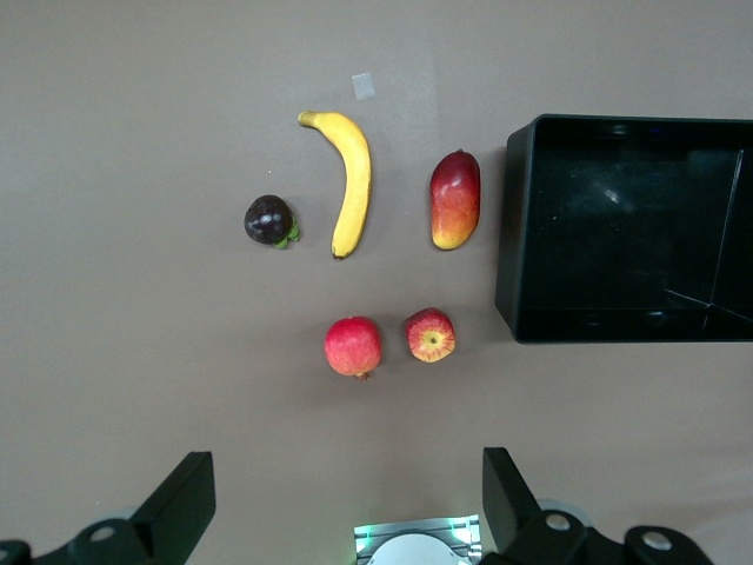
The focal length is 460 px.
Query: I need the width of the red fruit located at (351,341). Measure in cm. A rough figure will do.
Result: Looks like 7 centimetres.
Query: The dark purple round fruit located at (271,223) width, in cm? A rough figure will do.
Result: I'd estimate 6 centimetres.
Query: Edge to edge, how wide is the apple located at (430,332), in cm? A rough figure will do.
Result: My estimate is 6 centimetres.
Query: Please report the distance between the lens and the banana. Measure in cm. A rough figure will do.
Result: It's 57 centimetres away.
